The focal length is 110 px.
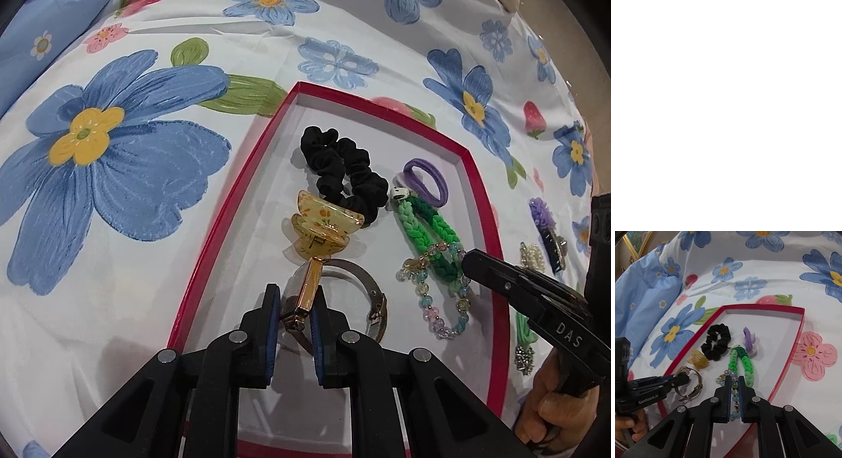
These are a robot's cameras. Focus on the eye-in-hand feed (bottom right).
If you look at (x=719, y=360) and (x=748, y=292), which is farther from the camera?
(x=748, y=292)

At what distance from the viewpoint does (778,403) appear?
10.7cm

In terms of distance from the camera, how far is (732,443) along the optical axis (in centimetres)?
9.2

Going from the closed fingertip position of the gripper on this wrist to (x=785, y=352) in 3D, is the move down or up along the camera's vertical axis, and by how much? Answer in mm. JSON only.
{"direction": "up", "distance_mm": 33}

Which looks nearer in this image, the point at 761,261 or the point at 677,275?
the point at 761,261

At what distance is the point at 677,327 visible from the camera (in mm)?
367

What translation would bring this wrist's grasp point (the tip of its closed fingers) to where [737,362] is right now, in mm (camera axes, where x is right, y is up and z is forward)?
(8, 16, 44)

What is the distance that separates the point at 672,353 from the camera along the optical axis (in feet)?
0.918

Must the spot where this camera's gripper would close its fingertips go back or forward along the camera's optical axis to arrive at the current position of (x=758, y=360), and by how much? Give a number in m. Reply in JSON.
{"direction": "forward", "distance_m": 0.031}

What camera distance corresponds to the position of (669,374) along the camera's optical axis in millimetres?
220

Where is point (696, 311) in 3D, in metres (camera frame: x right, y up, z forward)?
(-0.112, 0.118, 0.356)

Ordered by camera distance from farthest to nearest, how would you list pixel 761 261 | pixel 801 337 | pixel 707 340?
pixel 761 261 → pixel 707 340 → pixel 801 337

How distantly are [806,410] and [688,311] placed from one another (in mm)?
448

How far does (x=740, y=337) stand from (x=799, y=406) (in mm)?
157

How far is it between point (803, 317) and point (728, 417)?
0.551 feet

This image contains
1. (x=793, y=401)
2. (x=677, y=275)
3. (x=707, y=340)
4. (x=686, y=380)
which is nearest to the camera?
(x=793, y=401)

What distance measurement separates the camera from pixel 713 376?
7.07 inches

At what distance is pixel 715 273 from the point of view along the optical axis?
390mm

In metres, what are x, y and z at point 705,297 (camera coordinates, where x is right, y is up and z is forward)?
(-0.090, 0.181, 0.384)

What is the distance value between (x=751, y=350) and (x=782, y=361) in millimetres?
51

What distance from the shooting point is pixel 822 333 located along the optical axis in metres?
0.126

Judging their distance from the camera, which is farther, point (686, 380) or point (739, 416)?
point (686, 380)

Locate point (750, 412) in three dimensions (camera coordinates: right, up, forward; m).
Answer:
(0.015, -0.049, 0.065)

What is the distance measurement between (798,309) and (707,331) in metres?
0.194

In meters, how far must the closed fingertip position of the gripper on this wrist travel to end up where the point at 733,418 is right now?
0.052

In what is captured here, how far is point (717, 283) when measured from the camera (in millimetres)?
373

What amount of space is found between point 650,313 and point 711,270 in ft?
1.287
